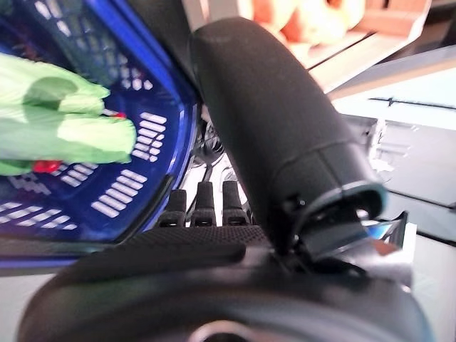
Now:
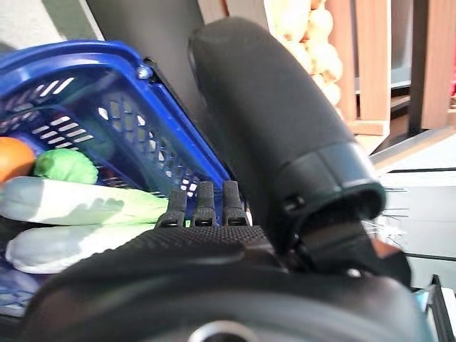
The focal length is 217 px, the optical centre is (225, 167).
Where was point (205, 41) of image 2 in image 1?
on the gripper
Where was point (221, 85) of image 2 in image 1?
on the gripper
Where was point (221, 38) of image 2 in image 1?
on the gripper
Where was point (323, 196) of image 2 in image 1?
on the gripper
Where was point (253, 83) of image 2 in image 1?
moved
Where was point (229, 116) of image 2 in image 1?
on the gripper
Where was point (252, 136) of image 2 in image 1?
on the gripper
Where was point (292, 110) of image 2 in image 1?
on the gripper
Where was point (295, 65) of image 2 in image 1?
on the gripper
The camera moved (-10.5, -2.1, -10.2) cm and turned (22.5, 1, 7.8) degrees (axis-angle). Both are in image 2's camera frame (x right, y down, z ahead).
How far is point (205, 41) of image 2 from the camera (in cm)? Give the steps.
In image 1: it moves with the camera, so can't triangulate
Estimated depth ~ 8.2 cm
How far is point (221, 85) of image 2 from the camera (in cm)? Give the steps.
In image 1: it moves with the camera, so can't triangulate
Estimated depth ~ 7.3 cm
